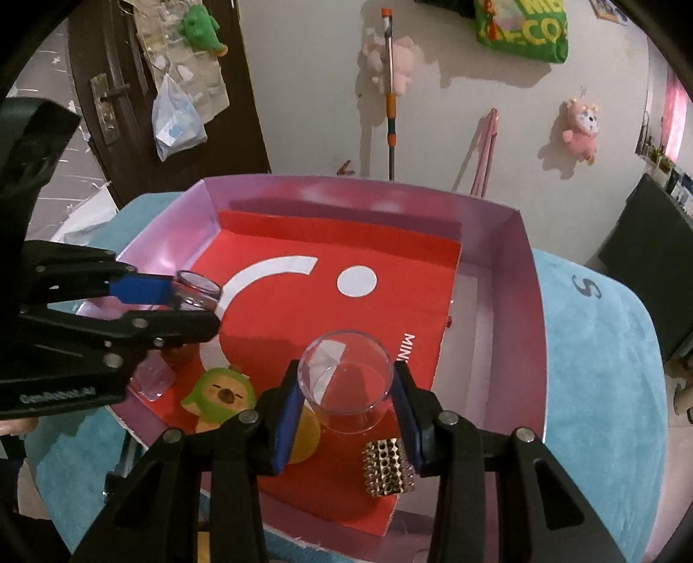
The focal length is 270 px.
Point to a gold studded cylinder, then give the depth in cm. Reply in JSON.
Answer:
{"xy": [388, 468], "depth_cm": 10.9}

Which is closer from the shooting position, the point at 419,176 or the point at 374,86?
the point at 374,86

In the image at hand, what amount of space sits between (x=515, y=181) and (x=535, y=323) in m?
1.103

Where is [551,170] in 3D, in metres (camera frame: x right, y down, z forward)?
(0.838, -0.535, 0.749)

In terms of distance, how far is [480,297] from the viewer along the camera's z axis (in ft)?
0.650

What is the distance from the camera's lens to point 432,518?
107 mm

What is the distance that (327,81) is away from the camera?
2.704ft

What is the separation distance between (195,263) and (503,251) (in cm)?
29.9

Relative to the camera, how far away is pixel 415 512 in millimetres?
112

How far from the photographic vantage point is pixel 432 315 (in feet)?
0.614

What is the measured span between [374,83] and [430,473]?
3.796 ft

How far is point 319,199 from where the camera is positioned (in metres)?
0.221

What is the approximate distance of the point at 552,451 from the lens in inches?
4.56

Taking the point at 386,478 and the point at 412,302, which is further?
the point at 412,302

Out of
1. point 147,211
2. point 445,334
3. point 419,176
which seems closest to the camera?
point 445,334

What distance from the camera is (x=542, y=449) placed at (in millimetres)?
54

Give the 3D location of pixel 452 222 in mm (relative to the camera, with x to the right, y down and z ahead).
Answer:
(84, -62, 194)

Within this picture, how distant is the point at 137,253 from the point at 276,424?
0.746 ft
